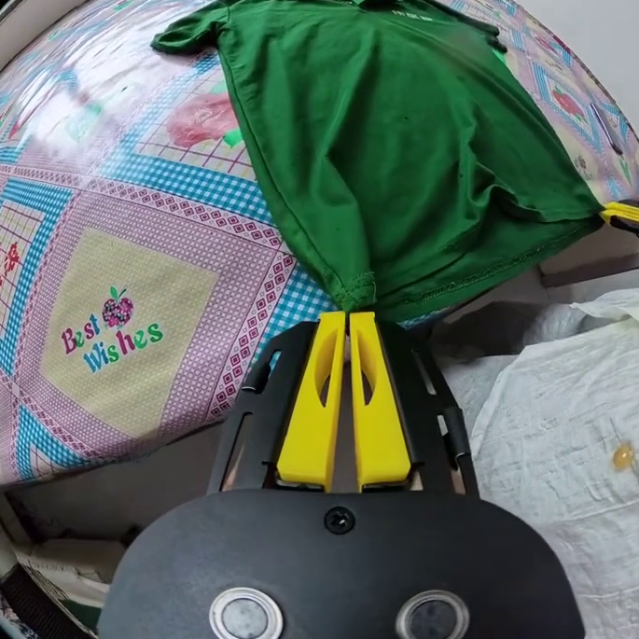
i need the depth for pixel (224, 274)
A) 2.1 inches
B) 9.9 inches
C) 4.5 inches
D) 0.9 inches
B
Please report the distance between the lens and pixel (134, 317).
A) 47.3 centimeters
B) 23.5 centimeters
B
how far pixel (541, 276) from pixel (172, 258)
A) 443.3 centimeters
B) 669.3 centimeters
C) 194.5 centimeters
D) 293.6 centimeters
C
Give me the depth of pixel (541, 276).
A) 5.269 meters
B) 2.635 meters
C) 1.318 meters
C
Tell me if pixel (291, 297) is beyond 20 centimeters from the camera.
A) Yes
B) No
A
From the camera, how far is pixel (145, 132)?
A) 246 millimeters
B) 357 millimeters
A
